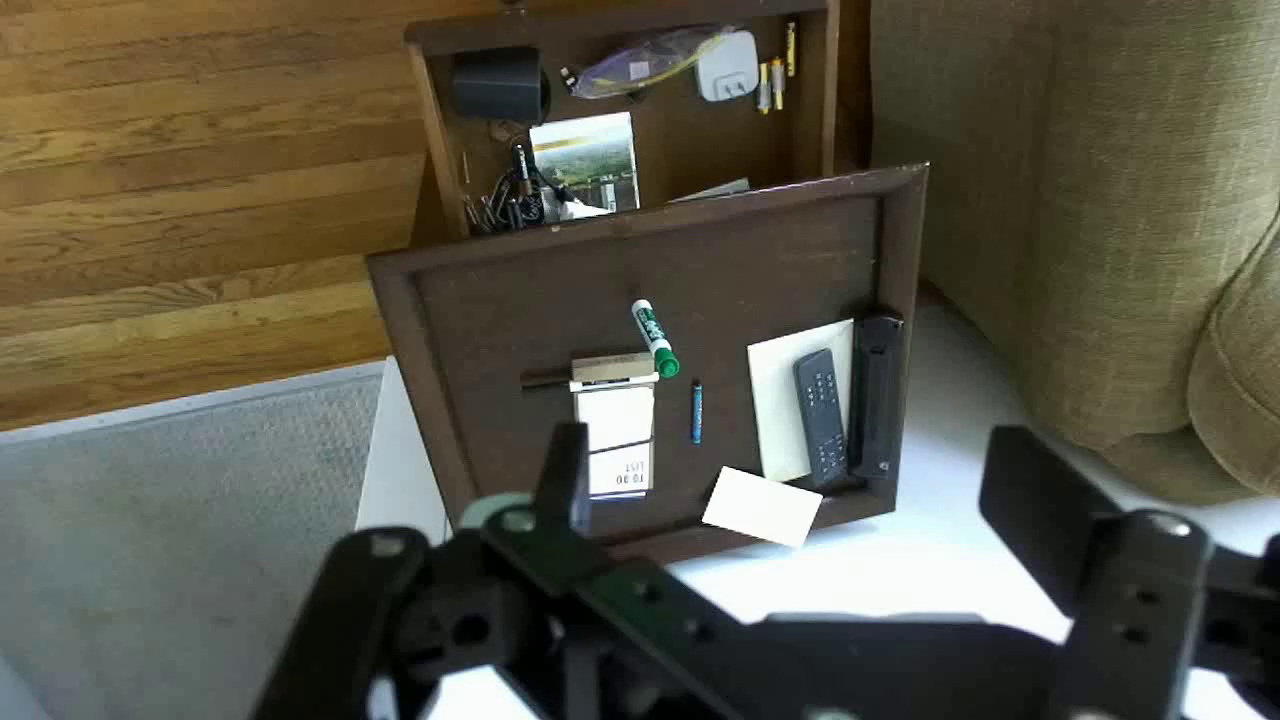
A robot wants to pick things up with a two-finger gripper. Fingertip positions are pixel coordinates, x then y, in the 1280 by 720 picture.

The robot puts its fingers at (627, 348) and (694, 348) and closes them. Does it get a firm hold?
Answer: Yes

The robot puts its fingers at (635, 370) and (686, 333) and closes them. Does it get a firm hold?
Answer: Yes

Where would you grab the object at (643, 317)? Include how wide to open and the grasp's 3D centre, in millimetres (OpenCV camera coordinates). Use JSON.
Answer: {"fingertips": [[640, 358], [680, 341]], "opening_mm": 37, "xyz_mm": [14, -10, 632]}

